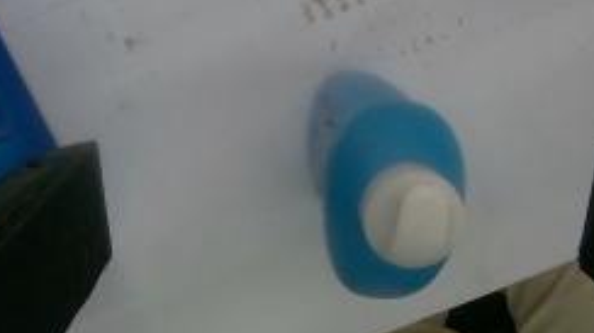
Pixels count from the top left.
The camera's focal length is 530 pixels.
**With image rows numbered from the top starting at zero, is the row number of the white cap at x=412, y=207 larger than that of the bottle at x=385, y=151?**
yes

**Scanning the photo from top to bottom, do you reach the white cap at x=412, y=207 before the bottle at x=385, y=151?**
no

